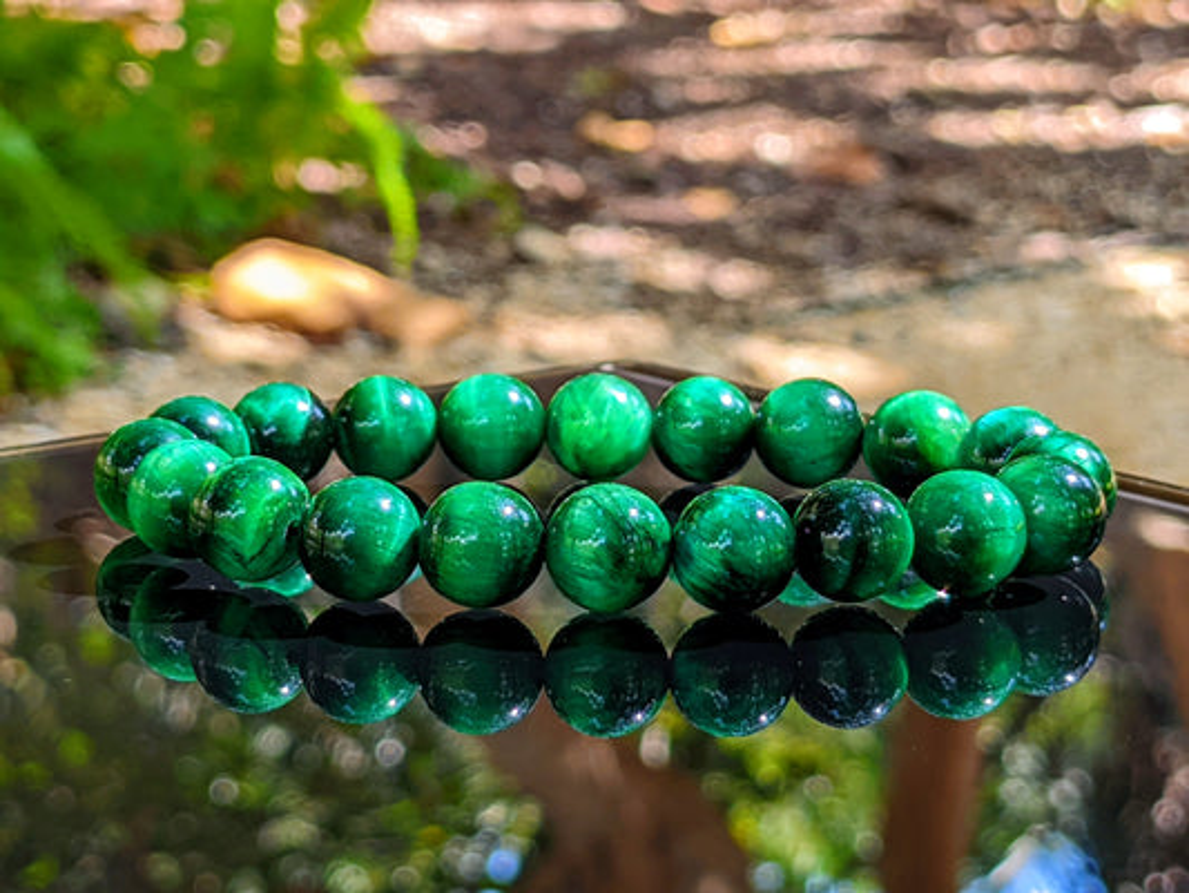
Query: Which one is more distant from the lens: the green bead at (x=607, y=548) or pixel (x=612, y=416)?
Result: Pixel (x=612, y=416).
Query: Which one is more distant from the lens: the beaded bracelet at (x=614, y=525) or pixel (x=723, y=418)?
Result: Pixel (x=723, y=418).
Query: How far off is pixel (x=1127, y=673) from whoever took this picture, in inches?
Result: I'd estimate 6.9 inches.
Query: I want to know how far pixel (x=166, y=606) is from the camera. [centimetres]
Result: The depth is 18.2 centimetres.
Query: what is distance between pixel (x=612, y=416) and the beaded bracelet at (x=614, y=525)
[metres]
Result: Somewhere around 0.027 metres.
